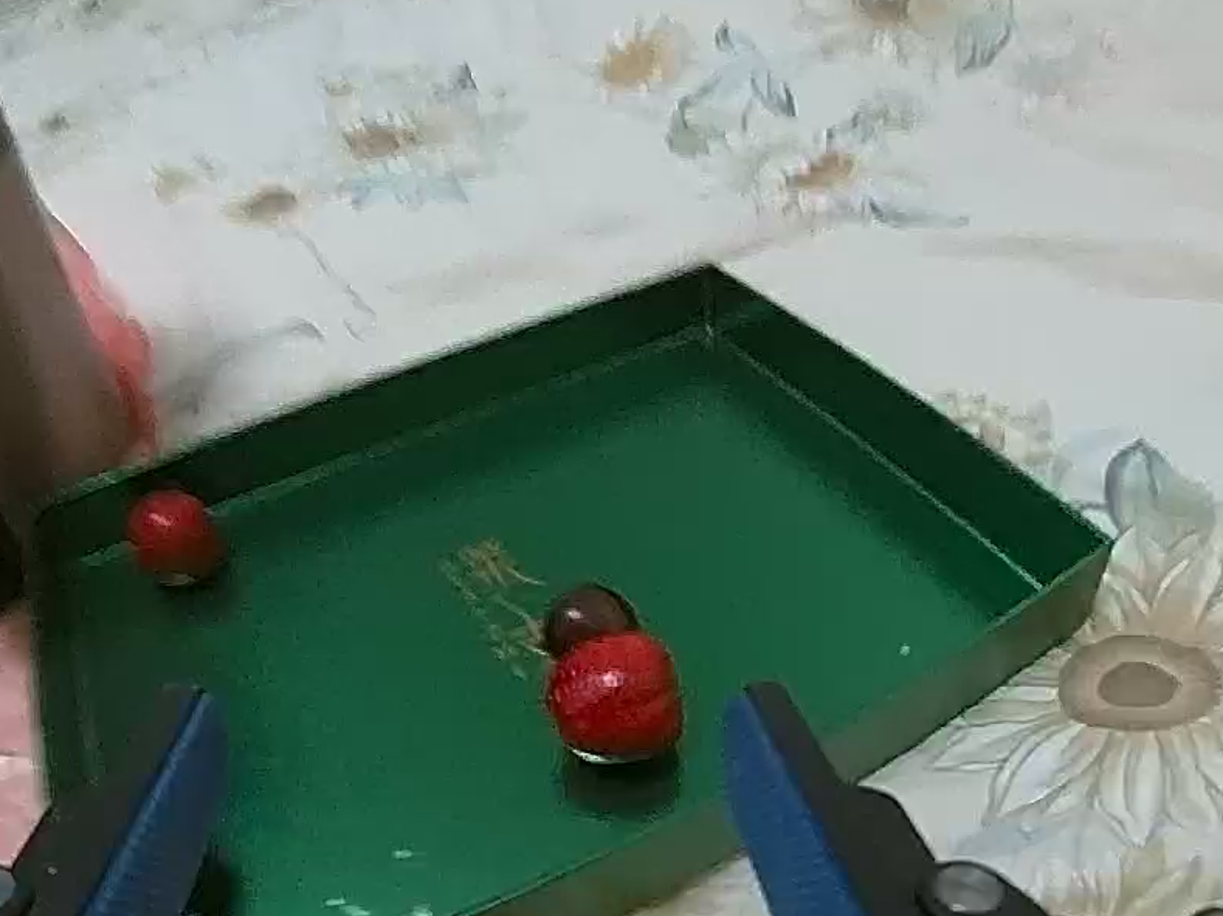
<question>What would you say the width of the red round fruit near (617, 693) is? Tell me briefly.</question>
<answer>That'd be about 3.3 centimetres.</answer>
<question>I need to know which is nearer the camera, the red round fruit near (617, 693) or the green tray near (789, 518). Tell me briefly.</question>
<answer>The red round fruit is closer.</answer>
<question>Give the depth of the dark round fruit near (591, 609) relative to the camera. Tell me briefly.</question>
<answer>25.8 centimetres.</answer>
